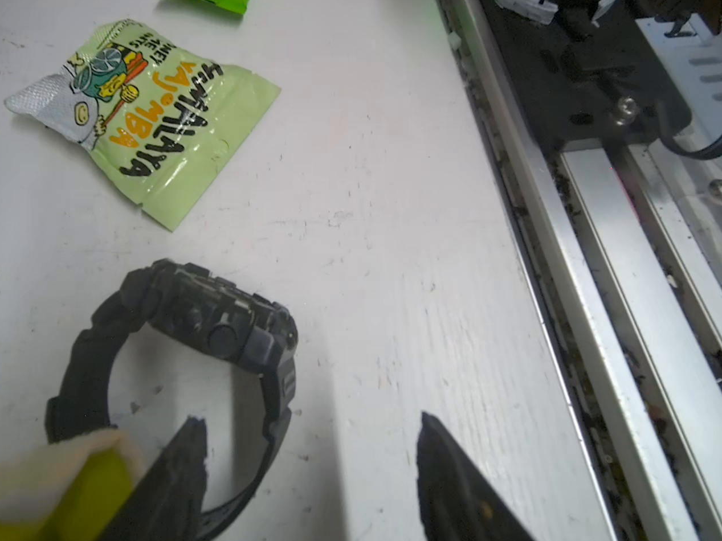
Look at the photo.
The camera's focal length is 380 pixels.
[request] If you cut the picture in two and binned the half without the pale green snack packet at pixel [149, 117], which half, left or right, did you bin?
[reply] Right.
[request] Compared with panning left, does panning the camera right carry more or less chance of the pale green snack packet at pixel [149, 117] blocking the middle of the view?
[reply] Less.
